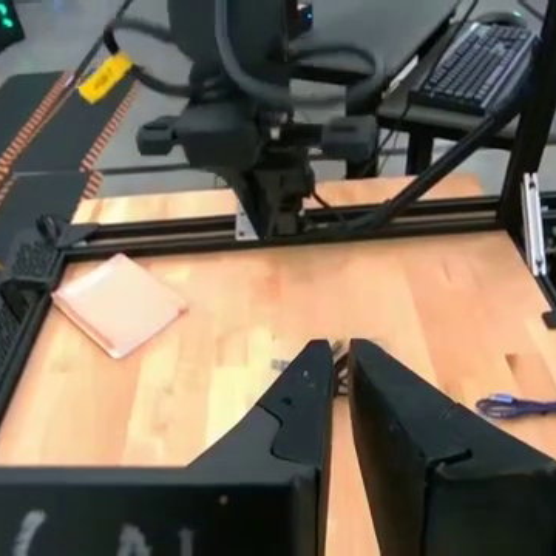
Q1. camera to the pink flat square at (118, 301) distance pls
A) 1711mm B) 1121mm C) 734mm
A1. C) 734mm

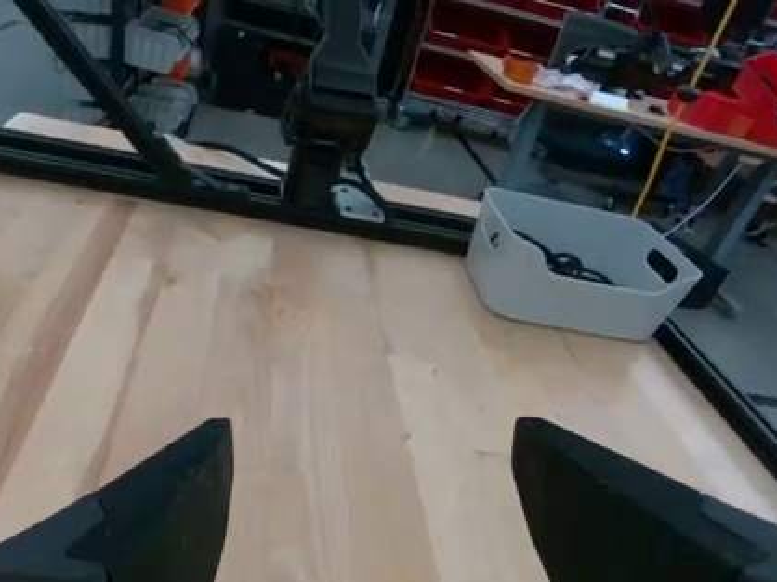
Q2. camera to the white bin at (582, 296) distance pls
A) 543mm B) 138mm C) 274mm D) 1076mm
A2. A) 543mm

